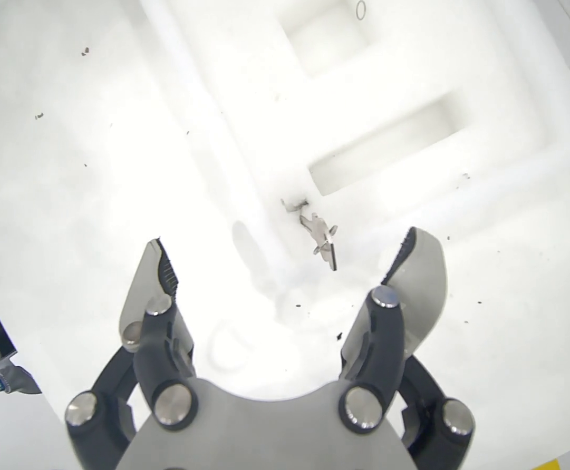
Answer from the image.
How far is the white foam tray seen at (491, 60) from where the picture was taken?
[a] 211 millimetres
[b] 145 millimetres
[c] 305 millimetres
[b] 145 millimetres
The point at (163, 292) — depth?
[a] 48 millimetres
[b] 94 millimetres
[c] 187 millimetres
[b] 94 millimetres
Compute the depth of the point at (155, 25) in camera coordinates.
[a] 201 millimetres
[b] 363 millimetres
[a] 201 millimetres
